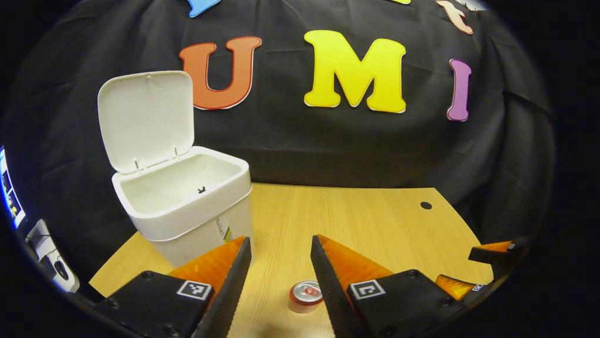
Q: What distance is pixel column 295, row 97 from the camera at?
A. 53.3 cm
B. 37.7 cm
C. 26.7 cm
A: A
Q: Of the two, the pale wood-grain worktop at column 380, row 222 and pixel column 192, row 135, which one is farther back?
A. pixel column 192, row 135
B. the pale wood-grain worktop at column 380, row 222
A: B
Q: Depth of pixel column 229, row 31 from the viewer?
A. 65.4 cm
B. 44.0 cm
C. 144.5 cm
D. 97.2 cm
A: B
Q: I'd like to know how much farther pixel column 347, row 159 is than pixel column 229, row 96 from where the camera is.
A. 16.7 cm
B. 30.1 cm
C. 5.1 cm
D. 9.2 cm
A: D
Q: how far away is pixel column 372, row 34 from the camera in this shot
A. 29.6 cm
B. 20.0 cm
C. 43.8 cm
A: C
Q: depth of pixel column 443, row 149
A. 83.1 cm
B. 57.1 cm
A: B
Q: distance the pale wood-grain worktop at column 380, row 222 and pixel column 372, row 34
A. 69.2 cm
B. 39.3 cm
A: A
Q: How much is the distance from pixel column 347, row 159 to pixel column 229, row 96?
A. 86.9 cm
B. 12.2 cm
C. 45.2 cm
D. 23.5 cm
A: C
